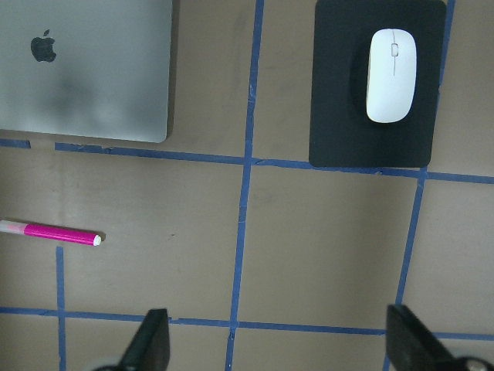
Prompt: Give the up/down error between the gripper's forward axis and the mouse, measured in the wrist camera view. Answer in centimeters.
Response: 16.1 cm up

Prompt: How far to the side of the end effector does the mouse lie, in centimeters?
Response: 15.7 cm to the right

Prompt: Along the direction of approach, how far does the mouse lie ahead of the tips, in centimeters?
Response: around 28.6 cm

